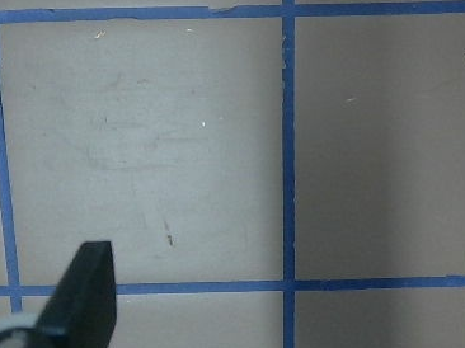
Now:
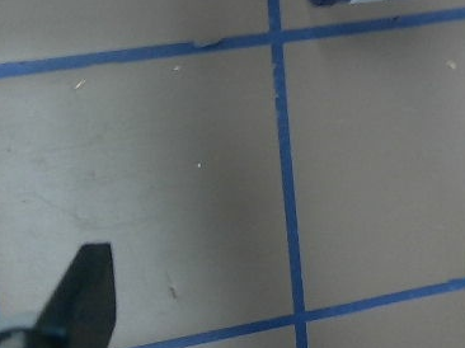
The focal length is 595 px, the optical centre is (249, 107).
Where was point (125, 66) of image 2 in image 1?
[142, 23]
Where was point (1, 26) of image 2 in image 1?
out of view
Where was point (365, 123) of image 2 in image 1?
[372, 105]
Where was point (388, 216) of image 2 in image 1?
[387, 200]
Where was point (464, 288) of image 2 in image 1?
[463, 286]
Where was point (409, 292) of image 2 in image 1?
[402, 280]
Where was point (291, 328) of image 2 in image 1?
[280, 294]
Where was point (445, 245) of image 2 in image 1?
[445, 239]
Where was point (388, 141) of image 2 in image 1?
[394, 125]
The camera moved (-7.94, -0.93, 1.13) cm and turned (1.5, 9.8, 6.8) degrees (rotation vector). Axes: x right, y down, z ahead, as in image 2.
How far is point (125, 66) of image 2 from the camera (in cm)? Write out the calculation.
In image 1: (142, 23)
Lens distortion: small
With the camera's turn undone = (142, 23) rotated by (-1.5, -9.8, -6.8) degrees = (24, 55)
Parallax in x = 24 − 125 = -101 px
Pixels from centre = 24 − 249 = -225 px
Depth = (focal length × move right − pixels from centre × move ahead) ÷ parallax = (595 × (-7.94) − (-225) × 1.13) ÷ (-101) = (-4724.3 − (-254.25)) ÷ (-101) = -4470.05 ÷ (-101) = 44.3 cm
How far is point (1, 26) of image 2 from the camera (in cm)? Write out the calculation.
In image 1: out of view, so can't triangulate
Depth ≈ 42.2 cm
